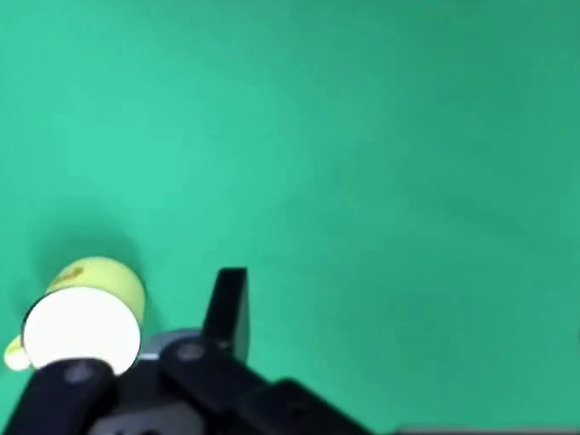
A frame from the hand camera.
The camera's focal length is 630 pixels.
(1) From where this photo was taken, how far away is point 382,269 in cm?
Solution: 63.6 centimeters.
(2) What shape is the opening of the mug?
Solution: Round
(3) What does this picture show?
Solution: A yellow mug with a white inside sits on a plain green surface, with part of a dark gripper at the bottom edge.
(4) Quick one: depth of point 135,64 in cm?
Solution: 53.9 centimeters.
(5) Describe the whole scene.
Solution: The view is of a mostly empty green surface. A yellow mug with a handle and a white interior is near the lower left, and a black gripper reaches in from the bottom of the picture beside it.
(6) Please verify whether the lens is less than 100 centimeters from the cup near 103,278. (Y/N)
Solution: Y.
